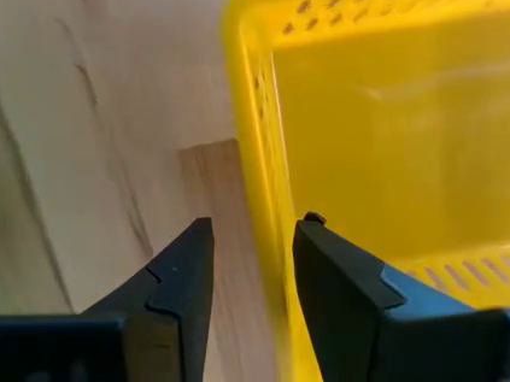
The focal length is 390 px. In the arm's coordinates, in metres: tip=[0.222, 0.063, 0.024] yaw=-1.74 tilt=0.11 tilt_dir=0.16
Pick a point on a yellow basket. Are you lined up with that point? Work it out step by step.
Yellow basket: pixel (412, 54)
Spot straight below the gripper: (249, 191)
Offset right in the image ≈ 0.055 m
Offset up in the image ≈ 0.049 m
Image right, in the arm's axes = (cos(yaw), sin(yaw)) = (cos(-1.74), sin(-1.74)) = (-0.168, -0.986)
Image up, in the arm's axes = (-sin(yaw), cos(yaw)) = (0.986, -0.168)
Move = offset right × image right + offset up × image up = 0.055 × (-0.168, -0.986) + 0.049 × (0.986, -0.168) = (0.039, -0.062) m
Goal = tip + move = (0.222, 0.063) + (0.039, -0.062) = (0.261, 0.001) m
Length of the move = √(0.039² + (-0.062)²) = 0.073 m
Lined up (within 0.02 m)? 0.073 ≥ 0.02, so no
